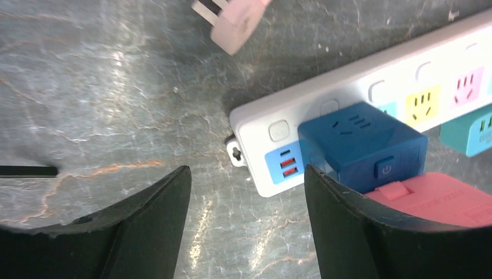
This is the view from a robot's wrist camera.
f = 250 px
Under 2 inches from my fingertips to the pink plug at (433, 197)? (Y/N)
N

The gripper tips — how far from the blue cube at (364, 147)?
7.1 centimeters

